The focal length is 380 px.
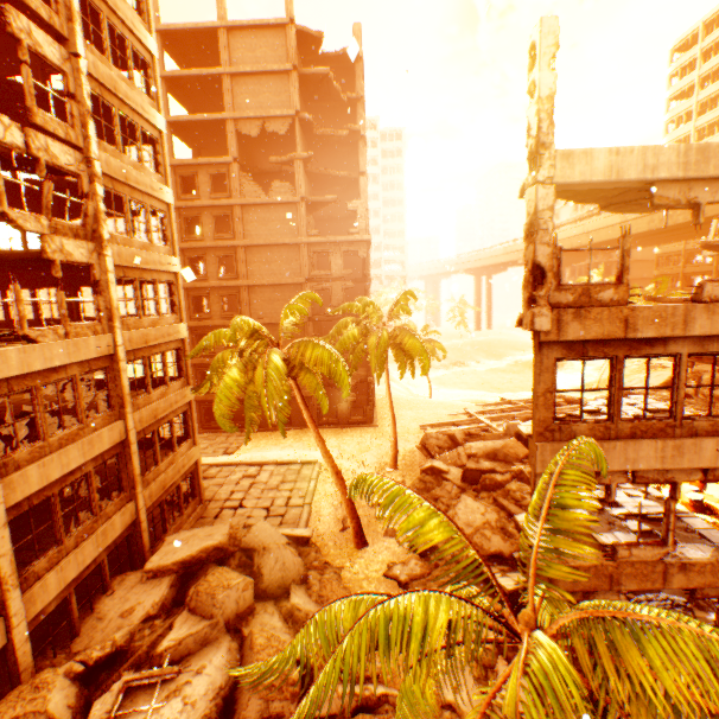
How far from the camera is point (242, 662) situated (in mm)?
9536

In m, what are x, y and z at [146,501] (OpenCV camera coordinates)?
(-8.03, 5.33, 14.48)

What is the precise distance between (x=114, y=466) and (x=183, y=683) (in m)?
10.8

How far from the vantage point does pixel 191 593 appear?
11.5 metres

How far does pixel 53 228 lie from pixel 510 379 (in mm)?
55603

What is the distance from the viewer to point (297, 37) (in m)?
28.7

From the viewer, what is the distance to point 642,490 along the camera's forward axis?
1217 centimetres

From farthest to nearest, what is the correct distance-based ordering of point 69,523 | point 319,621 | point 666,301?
point 666,301, point 69,523, point 319,621

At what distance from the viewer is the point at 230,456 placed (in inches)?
1057

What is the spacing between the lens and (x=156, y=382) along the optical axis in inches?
720

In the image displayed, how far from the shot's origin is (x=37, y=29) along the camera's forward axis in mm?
10270

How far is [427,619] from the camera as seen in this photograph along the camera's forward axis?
3853 mm

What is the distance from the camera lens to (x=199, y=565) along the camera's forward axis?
12.6 metres

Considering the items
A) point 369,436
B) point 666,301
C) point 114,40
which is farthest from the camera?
point 369,436

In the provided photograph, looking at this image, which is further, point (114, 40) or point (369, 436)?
point (369, 436)

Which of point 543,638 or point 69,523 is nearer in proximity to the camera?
point 543,638

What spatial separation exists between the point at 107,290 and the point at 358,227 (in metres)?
20.8

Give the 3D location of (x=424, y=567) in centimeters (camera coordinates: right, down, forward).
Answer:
(237, 762, 1406)

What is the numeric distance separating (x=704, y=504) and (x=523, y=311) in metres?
15.1

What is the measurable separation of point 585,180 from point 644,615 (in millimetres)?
7499

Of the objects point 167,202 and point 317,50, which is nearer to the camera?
point 167,202

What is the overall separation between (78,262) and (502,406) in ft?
110

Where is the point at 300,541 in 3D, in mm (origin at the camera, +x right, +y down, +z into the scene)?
(-2444, 7570, 15990)
